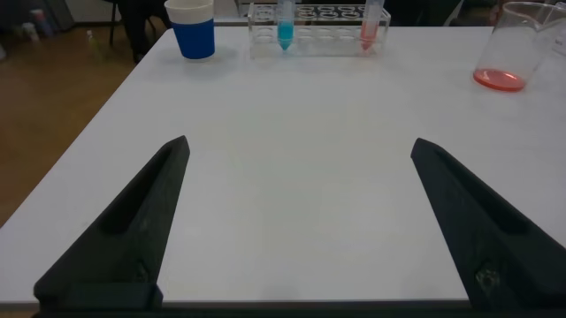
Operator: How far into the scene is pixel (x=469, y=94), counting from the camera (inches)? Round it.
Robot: 17
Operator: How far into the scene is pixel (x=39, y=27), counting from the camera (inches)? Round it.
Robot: 98
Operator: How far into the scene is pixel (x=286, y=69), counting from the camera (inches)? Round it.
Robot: 19
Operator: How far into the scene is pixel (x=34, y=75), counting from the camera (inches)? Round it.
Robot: 79
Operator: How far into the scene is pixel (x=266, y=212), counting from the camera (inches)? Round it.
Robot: 11
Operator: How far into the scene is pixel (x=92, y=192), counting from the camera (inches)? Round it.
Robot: 11
